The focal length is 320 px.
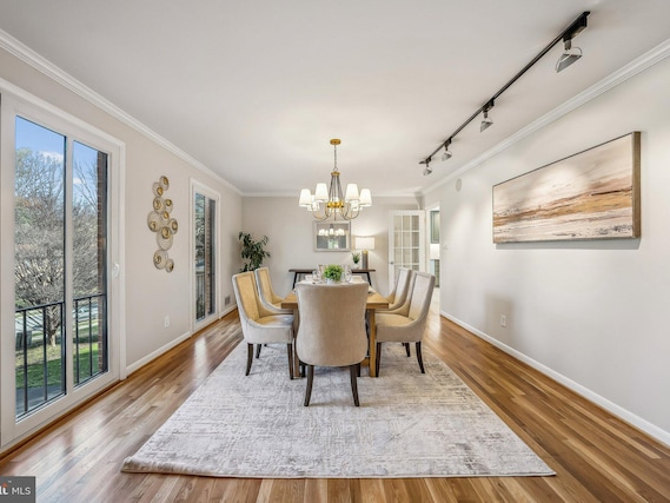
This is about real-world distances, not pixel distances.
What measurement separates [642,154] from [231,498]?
10.5 ft

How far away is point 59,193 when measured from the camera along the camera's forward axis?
2.31 m

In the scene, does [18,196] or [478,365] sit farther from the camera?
[478,365]

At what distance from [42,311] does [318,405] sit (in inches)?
80.5

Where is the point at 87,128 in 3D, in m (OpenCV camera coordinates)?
(-1.97, -0.97, 2.55)

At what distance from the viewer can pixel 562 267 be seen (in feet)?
9.48

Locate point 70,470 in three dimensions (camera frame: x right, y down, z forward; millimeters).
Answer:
(-1438, 1188, 1739)

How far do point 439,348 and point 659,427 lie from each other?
1997 millimetres

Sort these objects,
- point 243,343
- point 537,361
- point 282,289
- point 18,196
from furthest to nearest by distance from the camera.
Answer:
point 282,289
point 243,343
point 537,361
point 18,196

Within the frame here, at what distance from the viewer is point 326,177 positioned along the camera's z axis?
551 centimetres

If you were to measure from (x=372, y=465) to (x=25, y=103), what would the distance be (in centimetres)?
304

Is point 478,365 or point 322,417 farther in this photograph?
point 478,365

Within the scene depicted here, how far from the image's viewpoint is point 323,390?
2.74 metres

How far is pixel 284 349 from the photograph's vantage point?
388 cm

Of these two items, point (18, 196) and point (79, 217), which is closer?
point (18, 196)

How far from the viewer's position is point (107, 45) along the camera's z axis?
6.43 feet

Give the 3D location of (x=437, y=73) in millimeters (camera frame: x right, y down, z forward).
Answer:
(724, -1260, 2309)

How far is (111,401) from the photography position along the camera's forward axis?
2.54m

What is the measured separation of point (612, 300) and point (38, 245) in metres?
4.07

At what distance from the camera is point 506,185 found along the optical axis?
3.67 metres

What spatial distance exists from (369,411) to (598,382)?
5.86 feet

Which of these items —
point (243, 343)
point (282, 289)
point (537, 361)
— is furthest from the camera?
point (282, 289)

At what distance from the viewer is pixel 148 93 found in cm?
258
